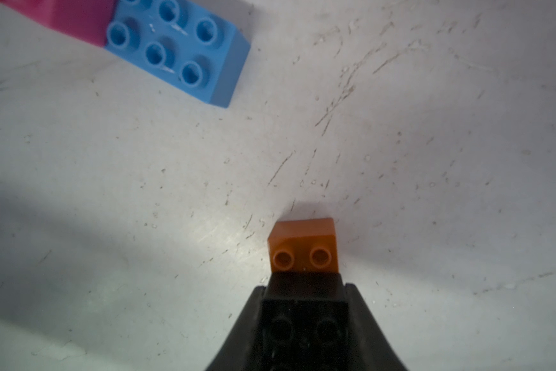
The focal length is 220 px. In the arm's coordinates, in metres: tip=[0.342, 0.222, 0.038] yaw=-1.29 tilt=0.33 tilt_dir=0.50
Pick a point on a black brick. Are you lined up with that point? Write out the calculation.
Black brick: pixel (304, 319)
Going straight down, the gripper lands at: (304, 297)
Offset right in the image: about 0.001 m
Offset up in the image: about 0.003 m
Image right, in the arm's axes = (cos(yaw), sin(yaw)) = (cos(-1.29), sin(-1.29)) = (0.277, -0.961)
Image up, in the arm's axes = (-sin(yaw), cos(yaw)) = (0.961, 0.277)
Move = offset right * image right + offset up * image up = 0.001 * (0.277, -0.961) + 0.003 * (0.961, 0.277) = (0.003, 0.000) m
New position = tip + move = (0.342, 0.222) + (0.003, 0.000) = (0.345, 0.222) m
Length of the move = sqrt(0.003^2 + 0.000^2) = 0.003 m
Lined up (within 0.02 m)? 0.003 < 0.02, so yes
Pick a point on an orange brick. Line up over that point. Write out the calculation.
Orange brick: pixel (304, 244)
Going straight down, the gripper lands at: (304, 297)
Offset right in the image: about 0.000 m
Offset up in the image: about 0.021 m
Image right, in the arm's axes = (cos(yaw), sin(yaw)) = (cos(-1.29), sin(-1.29)) = (0.277, -0.961)
Image up, in the arm's axes = (-sin(yaw), cos(yaw)) = (0.961, 0.277)
Move = offset right * image right + offset up * image up = 0.000 * (0.277, -0.961) + 0.021 * (0.961, 0.277) = (0.020, 0.006) m
New position = tip + move = (0.342, 0.222) + (0.020, 0.006) = (0.362, 0.228) m
Length of the move = sqrt(0.020^2 + 0.006^2) = 0.021 m
Lined up before moving (within 0.02 m)? 0.021 >= 0.02, so no
